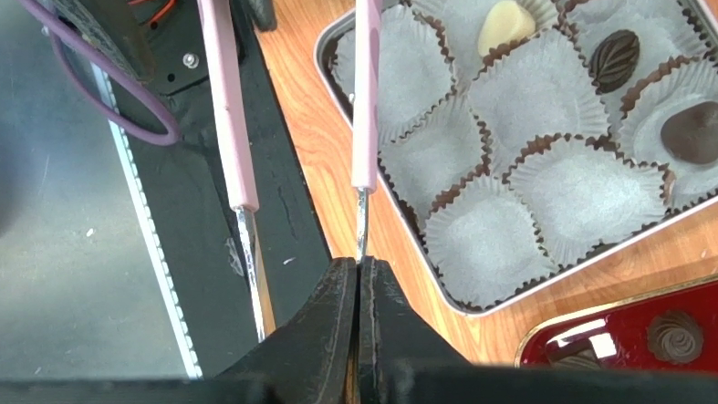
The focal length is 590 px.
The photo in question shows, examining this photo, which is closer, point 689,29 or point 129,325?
point 689,29

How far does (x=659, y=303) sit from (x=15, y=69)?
18.98 inches

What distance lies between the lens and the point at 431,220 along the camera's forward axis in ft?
1.109

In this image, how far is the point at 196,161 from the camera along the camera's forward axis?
16.18 inches

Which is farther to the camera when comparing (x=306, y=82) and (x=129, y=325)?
(x=129, y=325)

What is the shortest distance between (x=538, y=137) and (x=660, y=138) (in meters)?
0.063

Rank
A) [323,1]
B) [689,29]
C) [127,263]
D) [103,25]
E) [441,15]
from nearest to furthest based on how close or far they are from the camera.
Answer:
[103,25]
[689,29]
[441,15]
[323,1]
[127,263]

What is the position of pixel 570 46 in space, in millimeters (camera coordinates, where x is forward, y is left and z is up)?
(320, -115, 85)

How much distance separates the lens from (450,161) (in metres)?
0.341

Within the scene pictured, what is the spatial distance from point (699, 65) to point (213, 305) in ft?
1.083

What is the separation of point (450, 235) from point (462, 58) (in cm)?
10.4

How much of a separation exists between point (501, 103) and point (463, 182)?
49mm

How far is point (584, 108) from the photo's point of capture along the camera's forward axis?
317 millimetres

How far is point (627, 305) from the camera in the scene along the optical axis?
13.18 inches

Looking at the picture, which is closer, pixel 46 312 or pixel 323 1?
pixel 323 1

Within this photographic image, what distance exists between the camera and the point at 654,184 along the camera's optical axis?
310 millimetres

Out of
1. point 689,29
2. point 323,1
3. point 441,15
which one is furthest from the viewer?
point 323,1

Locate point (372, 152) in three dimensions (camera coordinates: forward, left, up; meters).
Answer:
(0.152, -0.004, 0.013)

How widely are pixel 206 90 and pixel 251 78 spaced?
0.110 ft

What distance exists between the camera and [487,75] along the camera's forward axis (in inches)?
13.06

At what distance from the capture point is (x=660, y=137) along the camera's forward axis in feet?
1.030

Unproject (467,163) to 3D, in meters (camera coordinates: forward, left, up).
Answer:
(0.339, -0.062, 0.022)

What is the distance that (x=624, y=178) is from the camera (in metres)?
0.313
